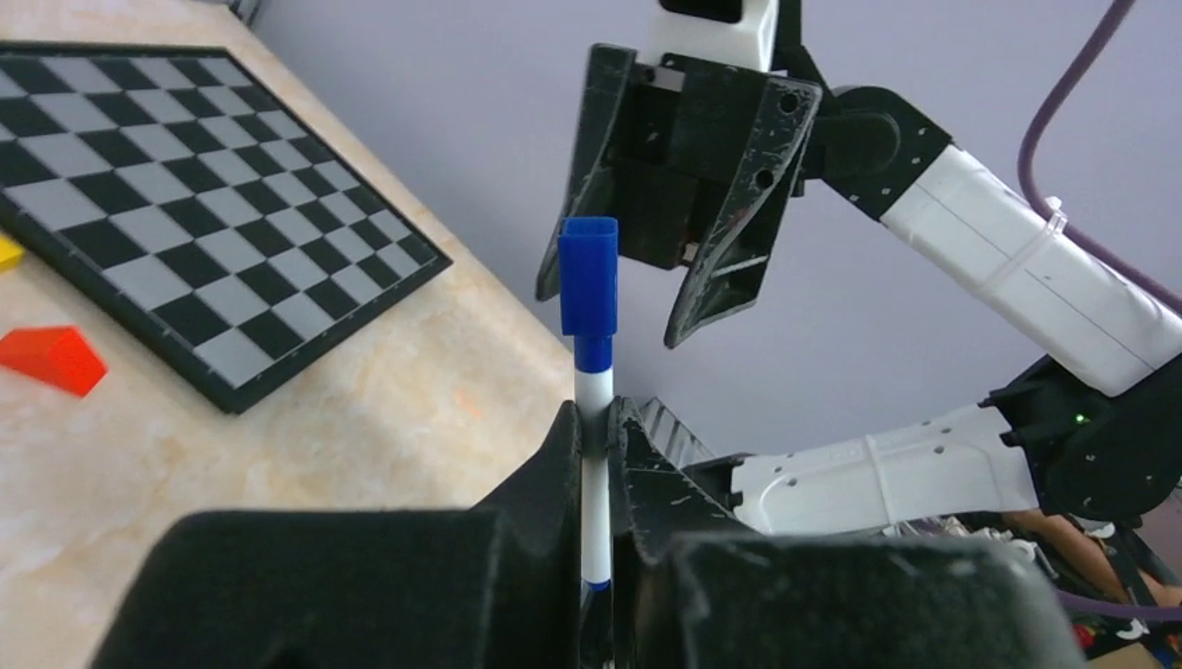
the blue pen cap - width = 1.2 centimetres
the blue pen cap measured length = 2.5 centimetres
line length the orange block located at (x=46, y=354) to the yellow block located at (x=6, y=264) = 7.8 centimetres
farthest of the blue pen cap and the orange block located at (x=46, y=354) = The orange block
